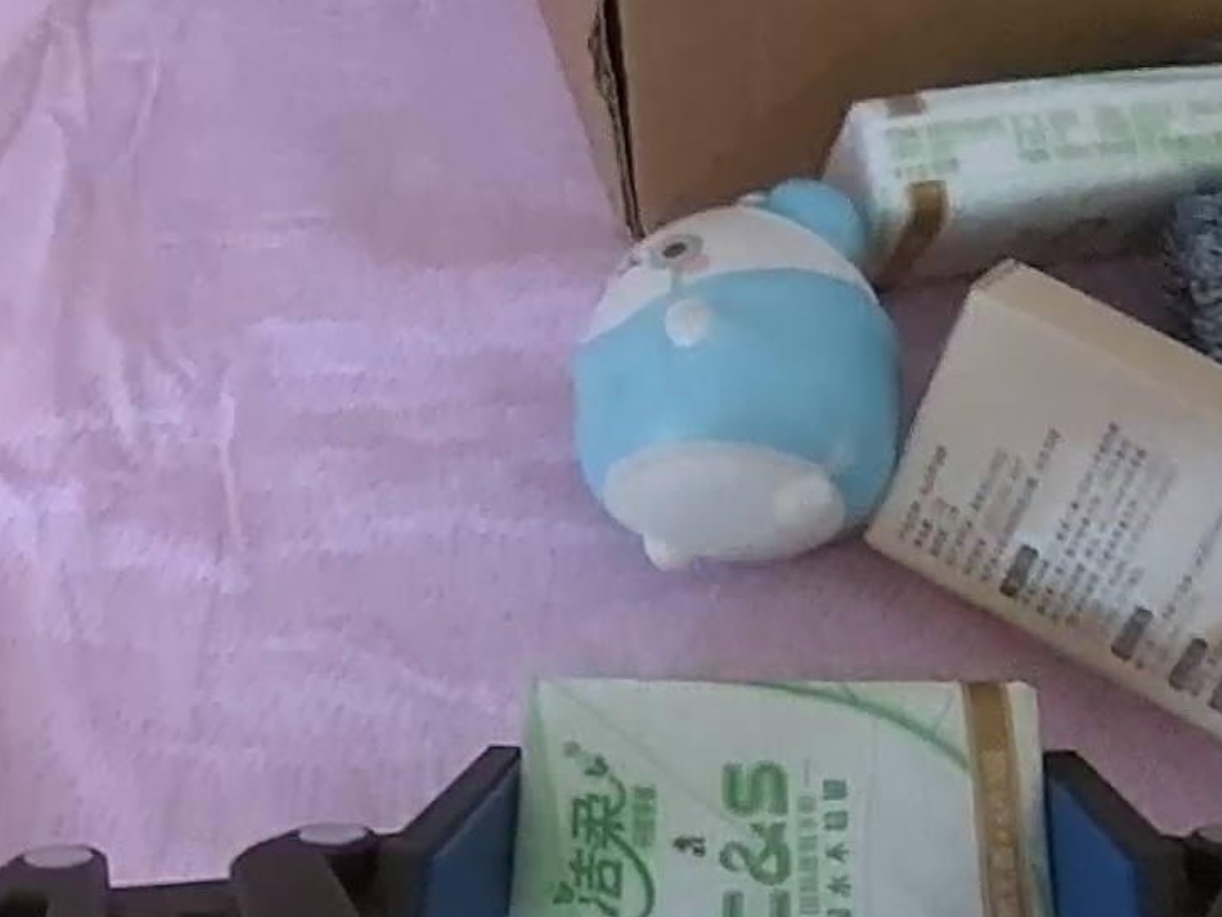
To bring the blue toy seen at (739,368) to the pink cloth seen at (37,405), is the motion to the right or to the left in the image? left
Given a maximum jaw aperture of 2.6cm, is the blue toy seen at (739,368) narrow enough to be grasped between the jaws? No
